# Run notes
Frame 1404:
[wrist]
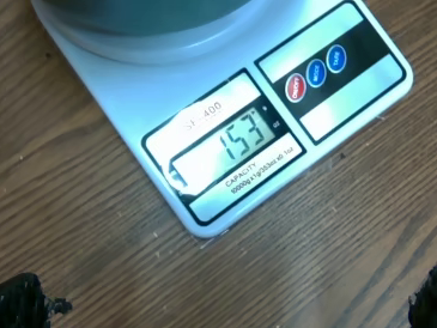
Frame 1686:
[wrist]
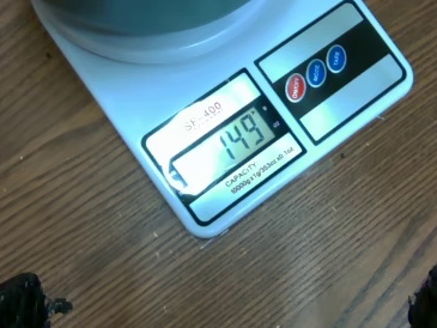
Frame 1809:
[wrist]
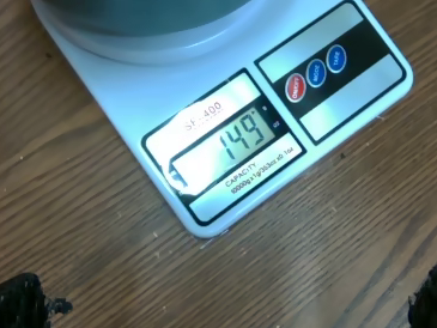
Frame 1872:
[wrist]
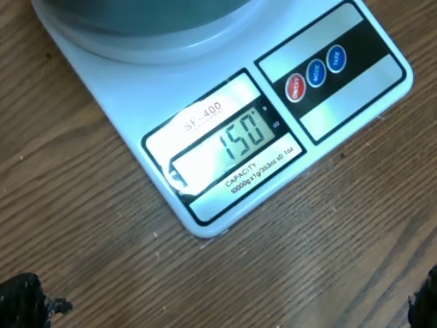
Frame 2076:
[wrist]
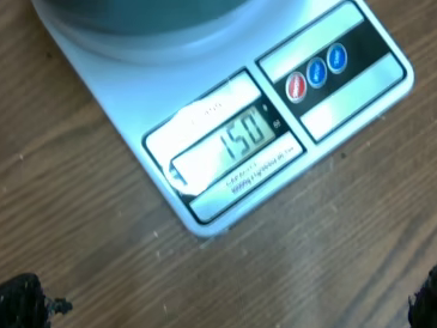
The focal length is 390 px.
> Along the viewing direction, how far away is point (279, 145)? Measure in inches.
8.0 inches
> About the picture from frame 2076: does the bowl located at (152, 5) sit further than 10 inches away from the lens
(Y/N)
N
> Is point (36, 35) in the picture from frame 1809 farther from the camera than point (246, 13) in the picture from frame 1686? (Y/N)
Y
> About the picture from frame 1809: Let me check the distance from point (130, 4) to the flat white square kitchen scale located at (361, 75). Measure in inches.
5.2 inches
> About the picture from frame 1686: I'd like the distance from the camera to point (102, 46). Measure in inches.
7.8 inches
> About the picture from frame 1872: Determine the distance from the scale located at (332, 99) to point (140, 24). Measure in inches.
4.2 inches
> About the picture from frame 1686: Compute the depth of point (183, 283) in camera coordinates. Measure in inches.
8.1 inches
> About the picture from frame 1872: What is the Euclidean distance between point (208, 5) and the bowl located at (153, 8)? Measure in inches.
0.9 inches
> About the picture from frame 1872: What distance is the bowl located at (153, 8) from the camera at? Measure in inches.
5.7 inches
